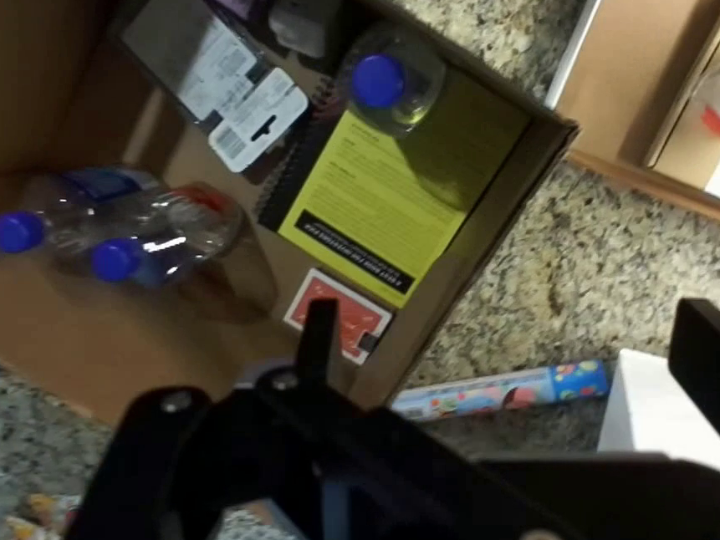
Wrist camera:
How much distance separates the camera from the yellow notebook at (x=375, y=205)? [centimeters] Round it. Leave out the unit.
55

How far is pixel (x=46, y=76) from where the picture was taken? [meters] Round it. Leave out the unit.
0.56

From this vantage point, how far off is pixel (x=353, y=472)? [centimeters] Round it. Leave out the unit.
9

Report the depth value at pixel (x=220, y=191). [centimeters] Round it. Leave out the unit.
61

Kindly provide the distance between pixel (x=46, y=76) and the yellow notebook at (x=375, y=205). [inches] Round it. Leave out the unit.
12

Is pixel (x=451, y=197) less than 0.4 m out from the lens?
no

